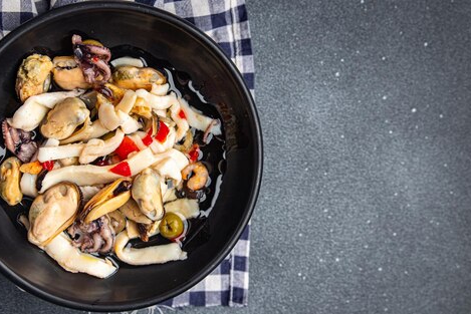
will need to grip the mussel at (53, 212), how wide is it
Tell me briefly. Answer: Best guess: 27 mm.
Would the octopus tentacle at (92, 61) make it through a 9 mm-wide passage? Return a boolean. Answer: False
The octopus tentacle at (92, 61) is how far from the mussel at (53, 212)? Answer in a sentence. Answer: I get 97 mm.
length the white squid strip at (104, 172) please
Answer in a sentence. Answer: It measures roughly 92 mm.
